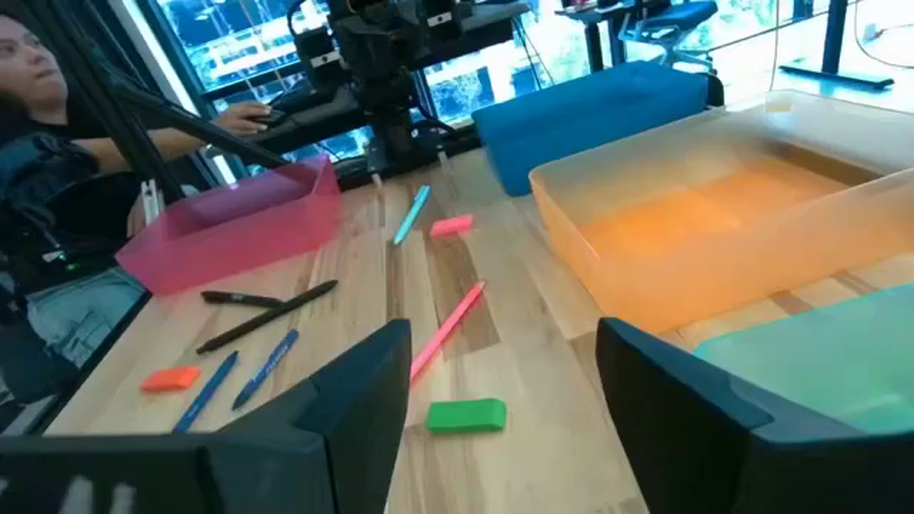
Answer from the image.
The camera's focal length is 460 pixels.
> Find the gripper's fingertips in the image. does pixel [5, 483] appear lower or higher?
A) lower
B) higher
A
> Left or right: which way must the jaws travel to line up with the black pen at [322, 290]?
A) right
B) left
B
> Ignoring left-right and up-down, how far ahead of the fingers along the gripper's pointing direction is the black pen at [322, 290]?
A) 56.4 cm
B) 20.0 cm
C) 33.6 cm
C
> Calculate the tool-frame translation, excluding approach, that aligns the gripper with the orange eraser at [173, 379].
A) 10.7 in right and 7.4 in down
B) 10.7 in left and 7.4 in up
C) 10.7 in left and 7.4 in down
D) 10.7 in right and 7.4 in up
C
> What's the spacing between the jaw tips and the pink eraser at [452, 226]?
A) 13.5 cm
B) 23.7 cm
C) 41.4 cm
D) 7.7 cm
C
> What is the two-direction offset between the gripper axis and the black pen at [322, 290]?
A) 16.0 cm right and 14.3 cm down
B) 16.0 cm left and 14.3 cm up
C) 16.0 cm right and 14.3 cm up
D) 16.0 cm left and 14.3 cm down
D
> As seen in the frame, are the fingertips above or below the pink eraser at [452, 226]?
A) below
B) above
A
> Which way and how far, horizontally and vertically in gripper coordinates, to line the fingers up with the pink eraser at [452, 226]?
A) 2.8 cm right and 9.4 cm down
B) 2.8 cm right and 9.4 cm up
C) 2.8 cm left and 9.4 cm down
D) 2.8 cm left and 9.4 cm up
C
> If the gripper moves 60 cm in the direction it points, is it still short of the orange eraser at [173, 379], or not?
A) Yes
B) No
B
